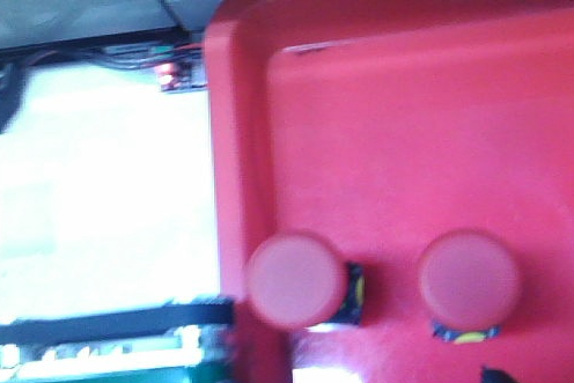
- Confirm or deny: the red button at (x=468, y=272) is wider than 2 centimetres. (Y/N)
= Y
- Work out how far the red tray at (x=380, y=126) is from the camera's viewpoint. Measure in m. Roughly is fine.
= 0.30
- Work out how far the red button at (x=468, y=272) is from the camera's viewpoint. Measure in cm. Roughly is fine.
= 20
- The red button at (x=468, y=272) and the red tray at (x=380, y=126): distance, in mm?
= 124
